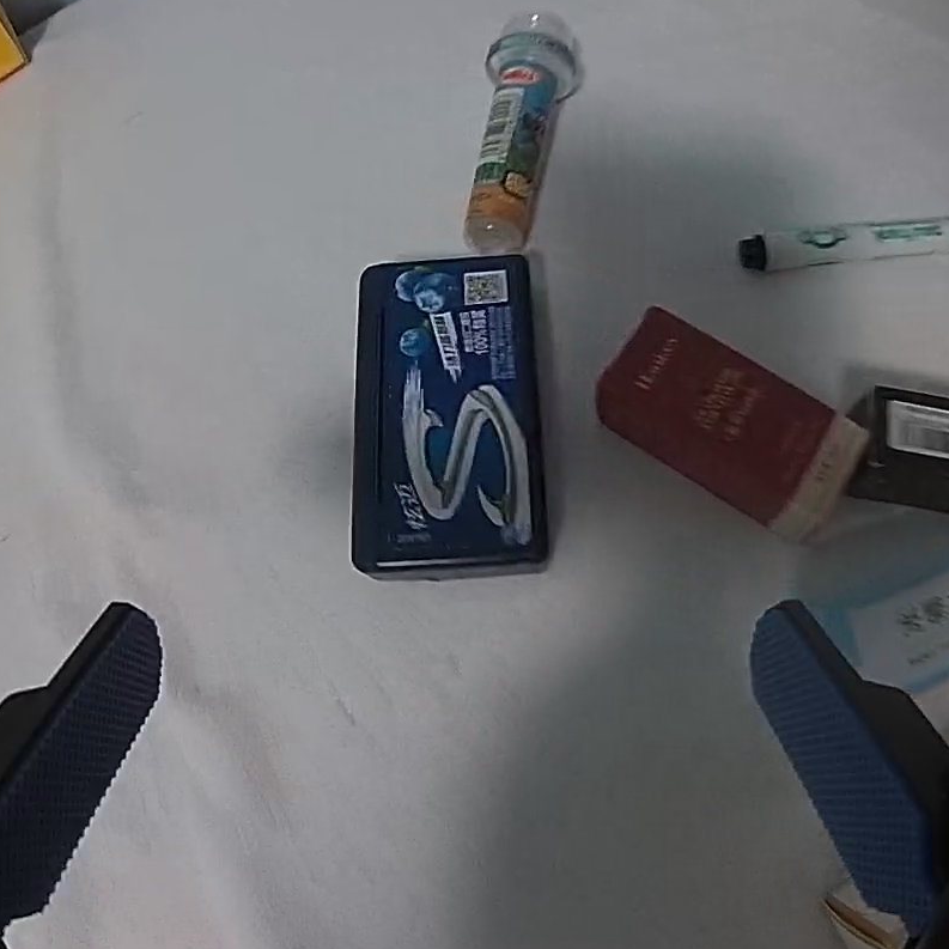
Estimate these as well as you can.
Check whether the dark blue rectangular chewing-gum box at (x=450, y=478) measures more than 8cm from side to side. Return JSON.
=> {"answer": false}
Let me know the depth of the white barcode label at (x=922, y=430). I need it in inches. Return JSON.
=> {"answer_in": 6}
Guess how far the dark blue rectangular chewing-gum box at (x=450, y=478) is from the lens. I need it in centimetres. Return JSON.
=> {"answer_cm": 18}
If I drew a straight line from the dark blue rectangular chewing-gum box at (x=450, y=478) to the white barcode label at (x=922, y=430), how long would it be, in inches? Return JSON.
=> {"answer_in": 5}
